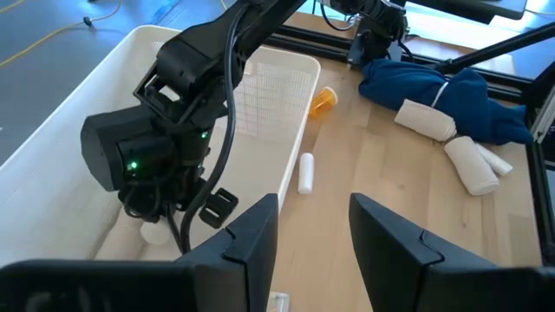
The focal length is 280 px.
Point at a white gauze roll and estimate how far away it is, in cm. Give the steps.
Location: (479, 178)
Endpoints: (454, 139), (487, 192)
Size in the image = √((487 − 454)² + (192 − 139)²) = 62 px
Physical size ≈ 11.5 cm
Depth = focal length × physical size / size in the image = 280 × 11.5 / 62 = 51.9 cm
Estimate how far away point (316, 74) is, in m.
0.383
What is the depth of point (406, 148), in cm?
58.0
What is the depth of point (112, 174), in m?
0.257
